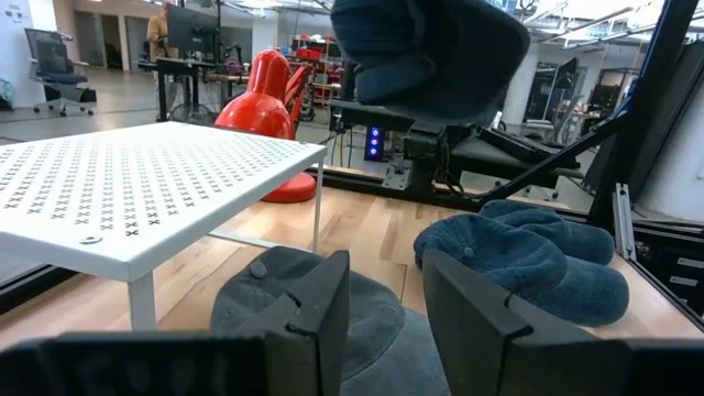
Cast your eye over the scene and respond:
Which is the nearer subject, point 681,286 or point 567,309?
point 567,309

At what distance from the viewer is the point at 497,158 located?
0.863 m

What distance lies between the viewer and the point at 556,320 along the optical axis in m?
0.063

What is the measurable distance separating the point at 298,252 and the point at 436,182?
19.61 inches

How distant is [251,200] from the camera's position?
26.9 centimetres

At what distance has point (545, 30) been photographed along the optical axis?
11.646 feet

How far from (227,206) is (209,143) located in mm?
175

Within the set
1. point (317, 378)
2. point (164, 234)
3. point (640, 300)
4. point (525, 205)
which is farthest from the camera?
point (525, 205)

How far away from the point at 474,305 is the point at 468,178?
2.892 ft

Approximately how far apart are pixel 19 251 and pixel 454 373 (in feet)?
0.695

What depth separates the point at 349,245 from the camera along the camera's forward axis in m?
0.526

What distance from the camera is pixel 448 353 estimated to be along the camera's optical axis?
3.33 inches

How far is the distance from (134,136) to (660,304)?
2.171 ft

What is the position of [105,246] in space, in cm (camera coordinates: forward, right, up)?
(17.1, -12.1, -2.2)

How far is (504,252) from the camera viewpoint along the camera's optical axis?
498 mm

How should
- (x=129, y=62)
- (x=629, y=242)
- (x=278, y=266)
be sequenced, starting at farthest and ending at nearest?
1. (x=129, y=62)
2. (x=629, y=242)
3. (x=278, y=266)

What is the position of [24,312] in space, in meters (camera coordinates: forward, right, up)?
(0.337, -0.315, -0.106)

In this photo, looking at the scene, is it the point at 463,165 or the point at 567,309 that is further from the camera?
the point at 463,165

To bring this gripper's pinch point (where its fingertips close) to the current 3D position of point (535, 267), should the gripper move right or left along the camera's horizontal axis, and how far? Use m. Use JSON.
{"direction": "right", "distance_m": 0.200}

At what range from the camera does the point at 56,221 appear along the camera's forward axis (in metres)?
0.189

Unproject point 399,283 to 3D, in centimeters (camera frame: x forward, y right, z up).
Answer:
(44.2, 5.6, -10.1)

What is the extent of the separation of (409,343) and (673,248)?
596mm

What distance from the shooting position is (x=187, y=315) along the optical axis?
35.4 cm

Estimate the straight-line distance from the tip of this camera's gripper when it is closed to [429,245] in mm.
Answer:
366

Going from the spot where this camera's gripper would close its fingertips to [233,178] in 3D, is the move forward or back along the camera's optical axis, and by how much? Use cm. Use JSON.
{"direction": "forward", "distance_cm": 17.6}

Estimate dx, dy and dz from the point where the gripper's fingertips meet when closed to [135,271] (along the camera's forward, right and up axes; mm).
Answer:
(58, -114, -14)
